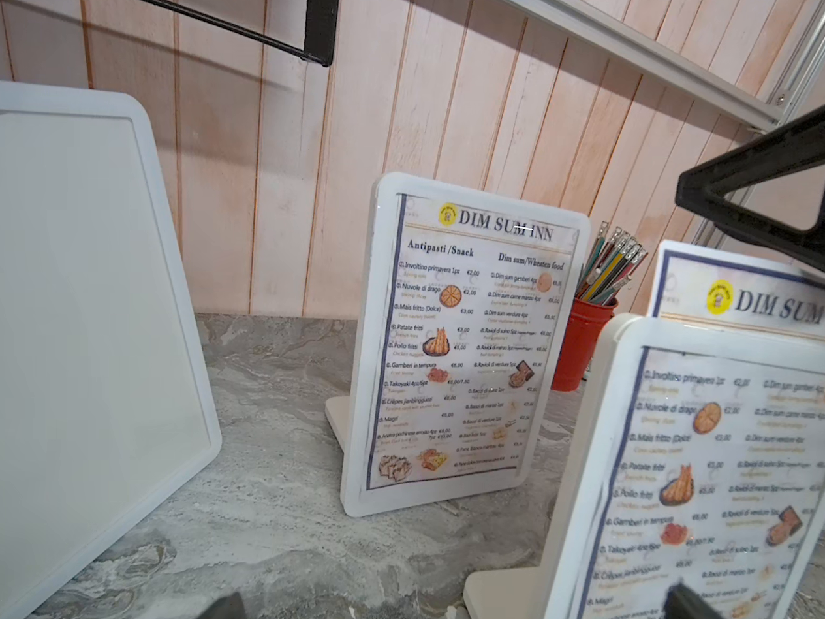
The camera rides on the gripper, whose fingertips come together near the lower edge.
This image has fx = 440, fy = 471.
end effector to the colourful Special Menu seen at (479,294) axial: 20.9 centimeters.
required lateral move for the colourful Special Menu seen at (479,294): Right.
forward gap from the jaw tips along the tool axis to the framed menu seen at (722,420): 9.3 centimeters.
